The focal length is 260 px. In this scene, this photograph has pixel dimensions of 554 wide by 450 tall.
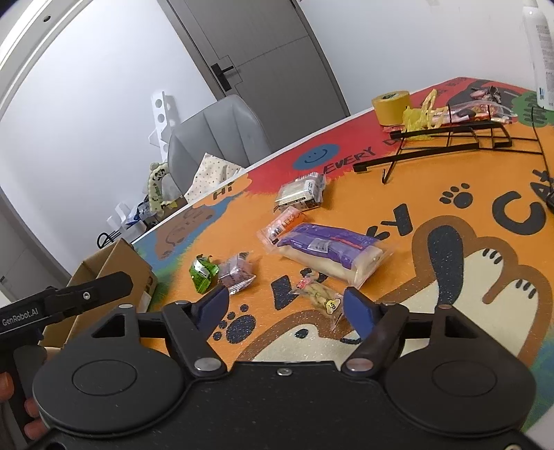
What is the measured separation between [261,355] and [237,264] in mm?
109

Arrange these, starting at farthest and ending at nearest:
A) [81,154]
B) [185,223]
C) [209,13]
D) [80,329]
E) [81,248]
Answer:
1. [81,248]
2. [81,154]
3. [209,13]
4. [185,223]
5. [80,329]

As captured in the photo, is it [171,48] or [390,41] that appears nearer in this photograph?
[390,41]

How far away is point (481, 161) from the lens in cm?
26.1

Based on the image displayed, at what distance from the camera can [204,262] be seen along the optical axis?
33.1 cm

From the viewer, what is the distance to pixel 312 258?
255 millimetres

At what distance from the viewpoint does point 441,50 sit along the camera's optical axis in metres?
0.581

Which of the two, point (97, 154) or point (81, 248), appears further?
point (81, 248)

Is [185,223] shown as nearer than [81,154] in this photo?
Yes

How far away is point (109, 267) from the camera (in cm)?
30.6

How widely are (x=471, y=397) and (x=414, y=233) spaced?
0.227 metres

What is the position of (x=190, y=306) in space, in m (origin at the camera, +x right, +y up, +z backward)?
(-0.040, -0.033, -0.102)

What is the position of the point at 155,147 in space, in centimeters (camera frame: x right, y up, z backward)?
(-102.4, 64.5, -182.1)

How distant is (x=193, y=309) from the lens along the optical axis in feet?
0.334

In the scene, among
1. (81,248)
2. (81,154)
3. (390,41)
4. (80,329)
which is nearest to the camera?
(80,329)

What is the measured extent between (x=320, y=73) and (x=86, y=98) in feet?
6.313

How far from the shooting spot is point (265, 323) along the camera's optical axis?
24.6 cm

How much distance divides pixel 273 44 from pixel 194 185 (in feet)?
4.298

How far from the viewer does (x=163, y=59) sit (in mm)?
1475

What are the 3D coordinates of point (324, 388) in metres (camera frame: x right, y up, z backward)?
(0.009, -0.036, -0.050)

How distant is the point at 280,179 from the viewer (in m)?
0.478

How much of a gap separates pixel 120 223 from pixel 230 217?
1958mm

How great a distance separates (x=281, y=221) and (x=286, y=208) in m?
0.040
